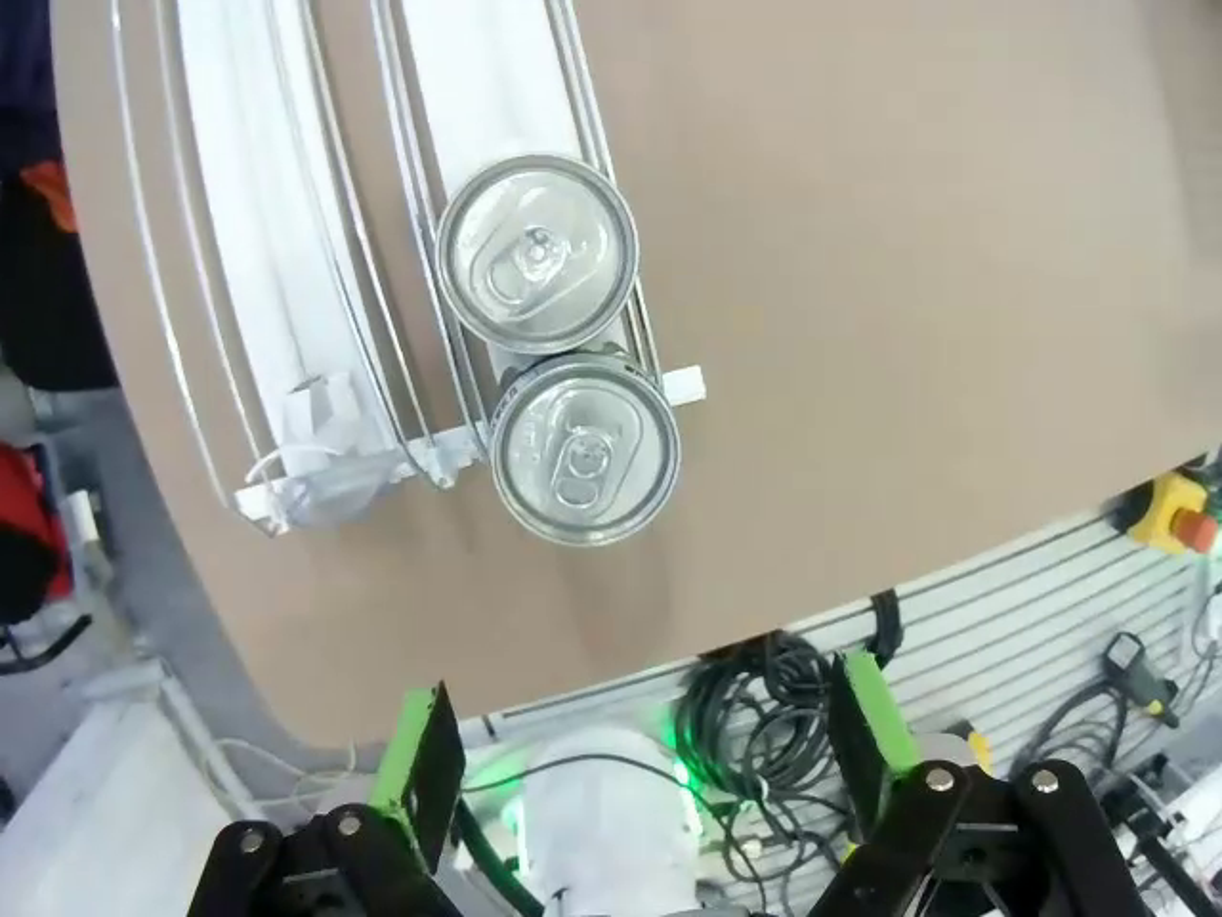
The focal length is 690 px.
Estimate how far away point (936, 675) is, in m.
0.609
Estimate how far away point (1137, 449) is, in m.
0.396
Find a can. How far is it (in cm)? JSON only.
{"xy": [537, 237], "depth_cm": 17.5}
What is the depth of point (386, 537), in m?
0.349
